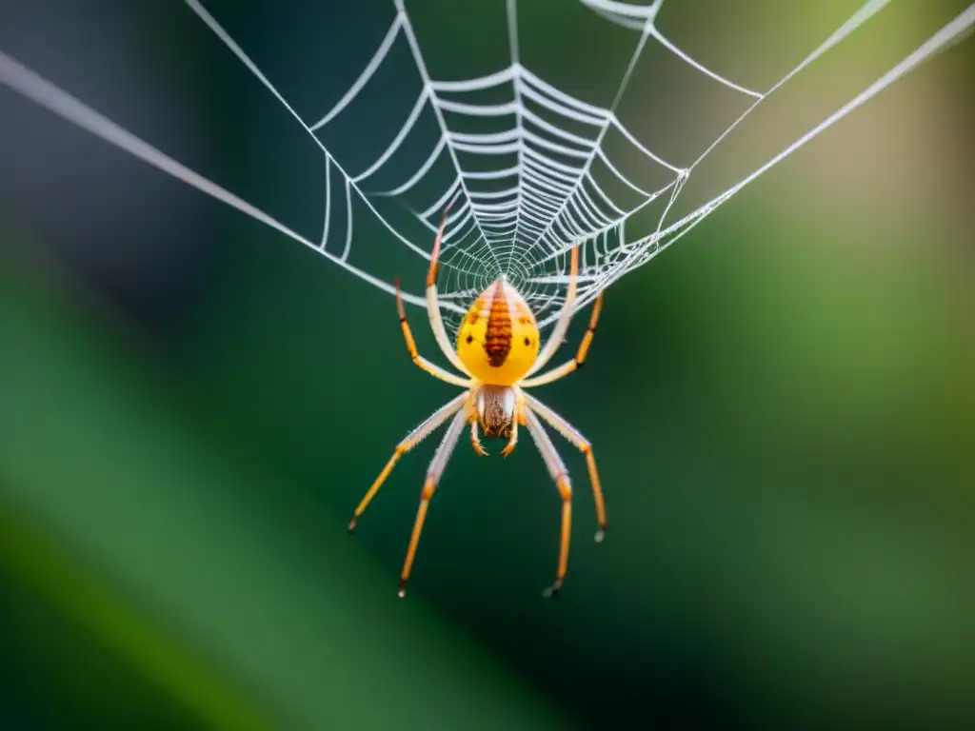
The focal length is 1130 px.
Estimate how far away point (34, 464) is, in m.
0.069
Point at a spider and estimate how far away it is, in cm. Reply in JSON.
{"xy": [495, 392], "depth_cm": 7.2}
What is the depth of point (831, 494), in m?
0.089
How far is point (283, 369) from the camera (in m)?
0.088
